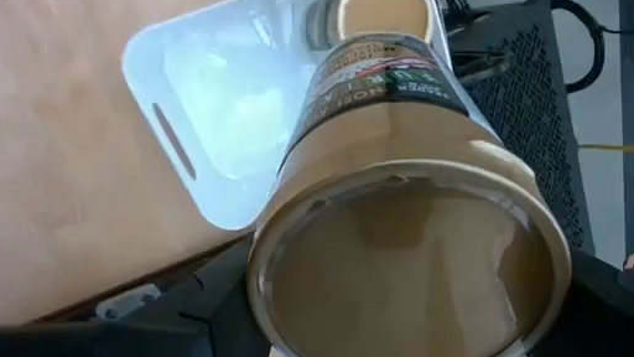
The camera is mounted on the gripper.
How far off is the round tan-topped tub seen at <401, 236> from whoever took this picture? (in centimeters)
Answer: about 6.8 centimeters
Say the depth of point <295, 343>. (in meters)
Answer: about 0.081 meters
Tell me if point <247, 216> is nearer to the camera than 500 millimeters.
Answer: yes
